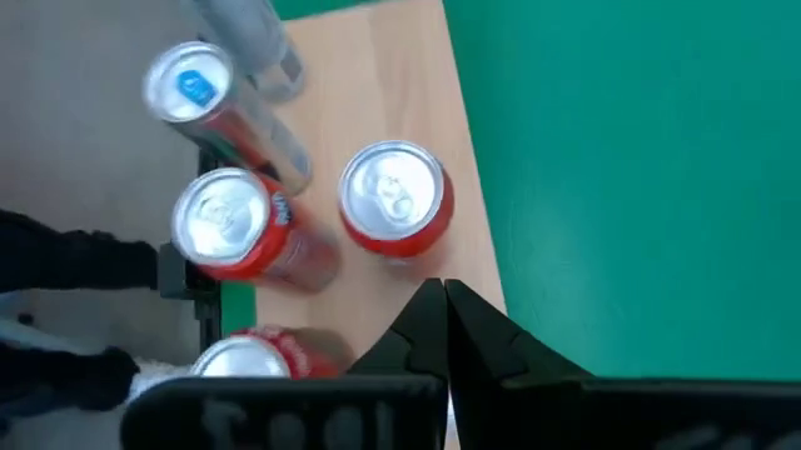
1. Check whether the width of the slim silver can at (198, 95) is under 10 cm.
yes
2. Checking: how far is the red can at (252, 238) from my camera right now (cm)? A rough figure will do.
Approximately 21 cm.
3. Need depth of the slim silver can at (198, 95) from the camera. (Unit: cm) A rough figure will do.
I'd estimate 22 cm.
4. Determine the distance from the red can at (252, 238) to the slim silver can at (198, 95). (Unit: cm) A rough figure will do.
Estimated: 9 cm.
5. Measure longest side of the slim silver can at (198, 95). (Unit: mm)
I'd guess 131 mm.
